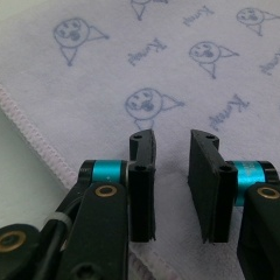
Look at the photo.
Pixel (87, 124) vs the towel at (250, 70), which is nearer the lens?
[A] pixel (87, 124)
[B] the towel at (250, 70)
A

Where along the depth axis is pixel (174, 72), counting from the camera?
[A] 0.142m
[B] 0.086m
A

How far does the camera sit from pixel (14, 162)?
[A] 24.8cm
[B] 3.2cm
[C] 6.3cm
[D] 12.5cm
D

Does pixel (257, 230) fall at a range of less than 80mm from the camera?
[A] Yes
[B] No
A

